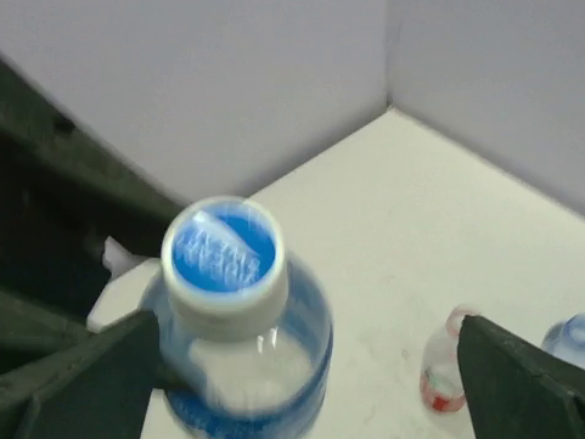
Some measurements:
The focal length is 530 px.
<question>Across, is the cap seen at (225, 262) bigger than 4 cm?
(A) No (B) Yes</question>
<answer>A</answer>
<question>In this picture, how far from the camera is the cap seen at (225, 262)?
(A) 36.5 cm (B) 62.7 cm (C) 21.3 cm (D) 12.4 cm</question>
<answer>D</answer>
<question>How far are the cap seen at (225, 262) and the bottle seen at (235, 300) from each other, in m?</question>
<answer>0.010 m</answer>
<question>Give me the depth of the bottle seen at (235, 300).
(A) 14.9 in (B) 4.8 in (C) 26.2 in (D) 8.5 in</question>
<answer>B</answer>
